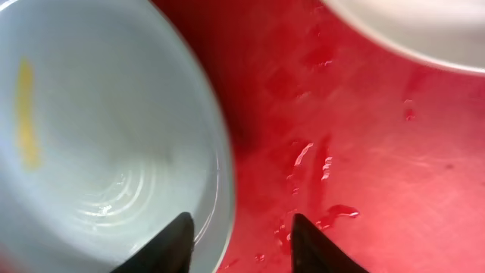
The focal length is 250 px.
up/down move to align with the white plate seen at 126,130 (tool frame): 2 centimetres up
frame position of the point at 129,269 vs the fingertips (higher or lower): lower
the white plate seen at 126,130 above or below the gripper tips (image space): above
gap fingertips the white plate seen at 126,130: 8 centimetres
